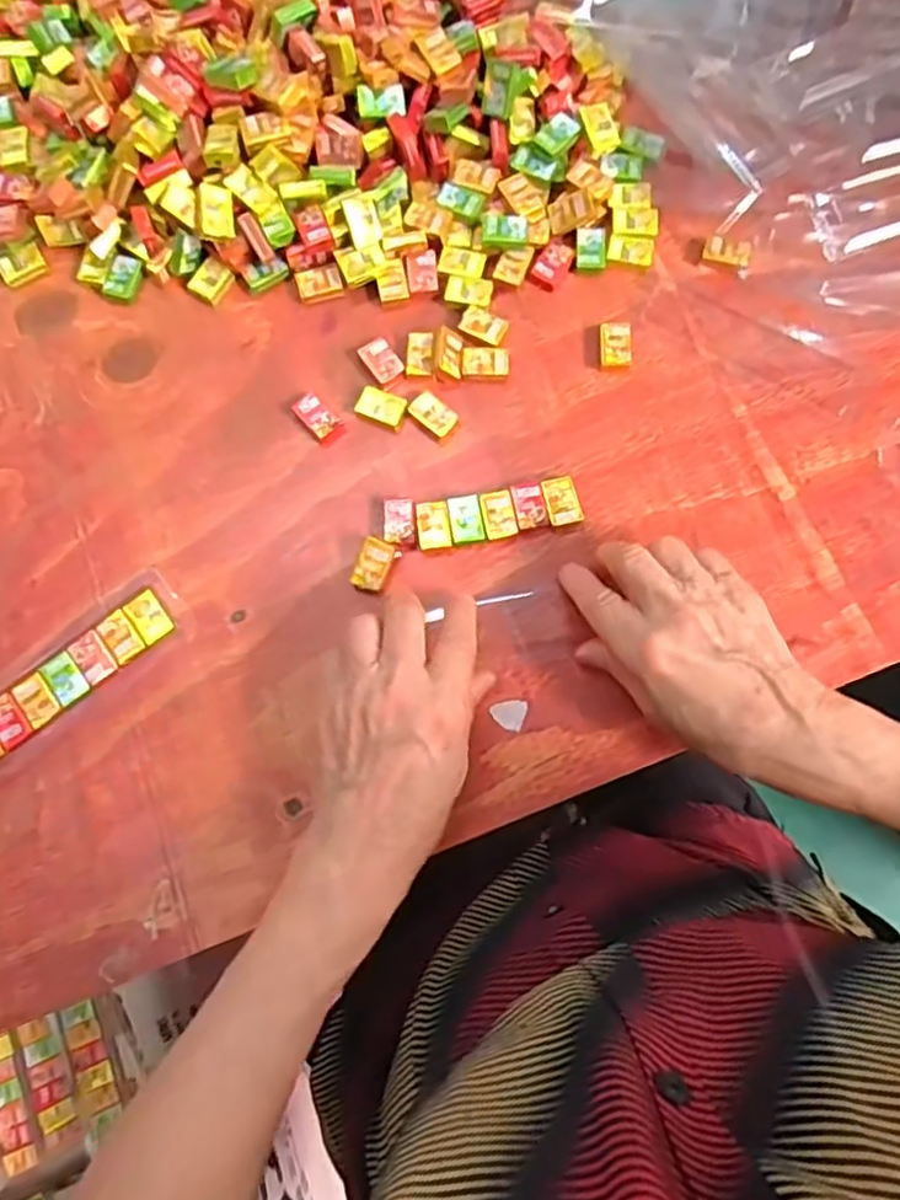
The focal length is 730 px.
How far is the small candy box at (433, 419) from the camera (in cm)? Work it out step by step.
Edge pixels: (413, 398), (452, 433)
Actual size ≈ 2.9 cm
Size in pixels = √((452 - 413)² + (433 - 398)²) = 52 px
Distance = focal length · actual size / size in pixels = 730 · 2.9 / 52 = 40.7 cm
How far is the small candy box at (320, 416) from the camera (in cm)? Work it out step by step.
Edge pixels: (299, 398), (335, 438)
Actual size ≈ 2.9 cm
Size in pixels = √((335 - 299)² + (438 - 398)²) = 54 px
Distance = focal length · actual size / size in pixels = 730 · 2.9 / 54 = 39.2 cm
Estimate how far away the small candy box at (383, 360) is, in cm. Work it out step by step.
Edge pixels: (367, 342), (396, 381)
Actual size ≈ 2.7 cm
Size in pixels = √((396 - 367)² + (381 - 342)²) = 49 px
Distance = focal length · actual size / size in pixels = 730 · 2.7 / 49 = 40.2 cm
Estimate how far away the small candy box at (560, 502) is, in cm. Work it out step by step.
Edge pixels: (554, 477), (568, 526)
Actual size ≈ 2.7 cm
Size in pixels = √((568 - 554)² + (526 - 477)²) = 51 px
Distance = focal length · actual size / size in pixels = 730 · 2.7 / 51 = 38.6 cm
